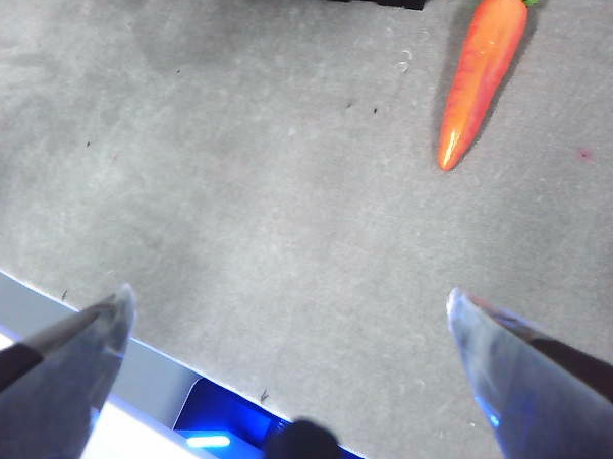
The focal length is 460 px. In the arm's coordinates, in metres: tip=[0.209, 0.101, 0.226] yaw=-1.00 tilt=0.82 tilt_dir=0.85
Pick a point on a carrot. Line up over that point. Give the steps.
Carrot: pixel (479, 71)
Going straight down, the gripper lands at: (377, 367)
Offset right in the image ≈ 0.091 m
Offset up in the image ≈ 0.204 m
Image right, in the arm's axes = (cos(yaw), sin(yaw)) = (cos(-1.00), sin(-1.00)) = (0.540, -0.841)
Image up, in the arm's axes = (-sin(yaw), cos(yaw)) = (0.841, 0.540)
Move = offset right · image right + offset up · image up = 0.091 · (0.540, -0.841) + 0.204 · (0.841, 0.540) = (0.221, 0.034) m
New position = tip + move = (0.209, 0.101) + (0.221, 0.034) = (0.430, 0.135) m
Distance to move = √(0.221² + 0.034²) = 0.224 m
Lined up before the move (within 0.02 m)? 0.224 ≥ 0.02, so no
